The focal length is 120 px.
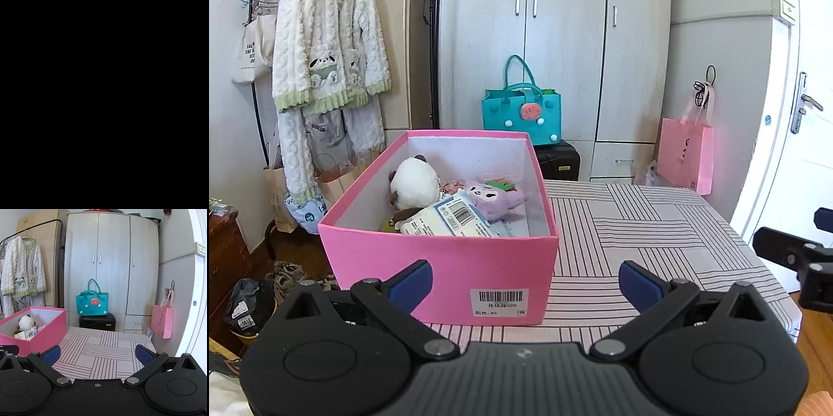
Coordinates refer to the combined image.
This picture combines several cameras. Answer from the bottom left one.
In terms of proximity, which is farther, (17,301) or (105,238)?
(17,301)

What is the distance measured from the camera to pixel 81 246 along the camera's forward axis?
112.5cm

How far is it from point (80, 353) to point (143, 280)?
111.8 cm

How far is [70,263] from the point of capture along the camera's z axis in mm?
1172

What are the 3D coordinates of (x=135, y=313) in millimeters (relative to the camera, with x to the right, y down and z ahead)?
(367, 10, 1352)

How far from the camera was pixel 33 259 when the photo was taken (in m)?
1.052

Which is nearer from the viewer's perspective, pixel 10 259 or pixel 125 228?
pixel 10 259

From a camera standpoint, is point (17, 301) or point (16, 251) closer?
point (16, 251)

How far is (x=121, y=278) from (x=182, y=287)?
0.655 meters

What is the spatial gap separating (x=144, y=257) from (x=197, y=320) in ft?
2.826

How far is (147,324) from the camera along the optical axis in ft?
4.588

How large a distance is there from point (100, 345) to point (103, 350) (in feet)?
0.120

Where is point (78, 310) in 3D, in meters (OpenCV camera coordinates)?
(-0.240, -0.023, 1.133)

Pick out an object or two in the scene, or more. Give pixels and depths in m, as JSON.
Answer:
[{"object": "grey wardrobe", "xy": [112, 261], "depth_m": 1.183}, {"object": "box", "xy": [45, 336], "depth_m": 0.317}, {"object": "white plush", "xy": [26, 322], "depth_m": 0.412}, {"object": "black suitcase", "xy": [97, 322], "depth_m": 1.121}, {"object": "pink paper bag", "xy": [162, 322], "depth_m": 0.951}, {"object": "white robe", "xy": [23, 269], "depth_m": 0.919}]

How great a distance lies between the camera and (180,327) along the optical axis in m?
0.761

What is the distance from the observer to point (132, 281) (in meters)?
1.248

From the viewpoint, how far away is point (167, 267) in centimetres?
104.9

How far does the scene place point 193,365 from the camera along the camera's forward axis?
6.2 centimetres
